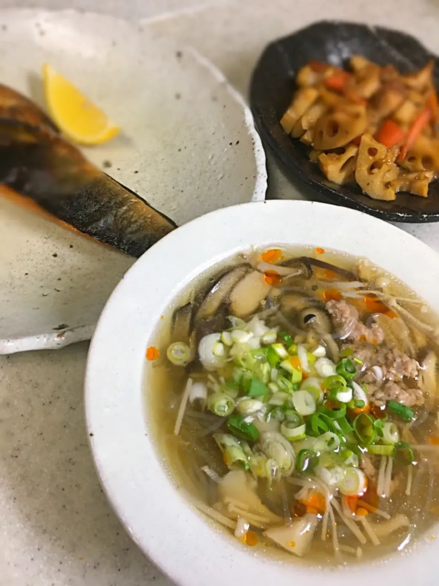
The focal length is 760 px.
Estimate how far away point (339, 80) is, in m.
0.43
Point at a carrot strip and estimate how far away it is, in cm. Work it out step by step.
Pixel: (415, 132)
Edges: (398, 160), (429, 108)
Span in pixels = √((429 - 398)² + (160 - 108)²) = 61 px
Physical span ≈ 3.3 cm
Distance = focal length · physical span / span in pixels = 760 · 3.3 / 61 = 41.1 cm
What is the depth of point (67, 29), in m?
0.42
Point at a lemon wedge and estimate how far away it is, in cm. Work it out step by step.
Pixel: (75, 111)
Edges: (43, 66), (104, 142)
Span in pixels = √((104 - 43)² + (142 - 66)²) = 97 px
Physical span ≈ 5.3 cm
Distance = focal length · physical span / span in pixels = 760 · 5.3 / 97 = 41.5 cm
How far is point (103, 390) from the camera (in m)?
0.29
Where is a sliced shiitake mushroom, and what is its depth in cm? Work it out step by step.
Pixel: (329, 268)
Edges: (300, 257), (361, 279)
Span in pixels = √((361 - 300)² + (279 - 257)²) = 65 px
Physical span ≈ 2.9 cm
Distance = focal length · physical span / span in pixels = 760 · 2.9 / 65 = 33.9 cm
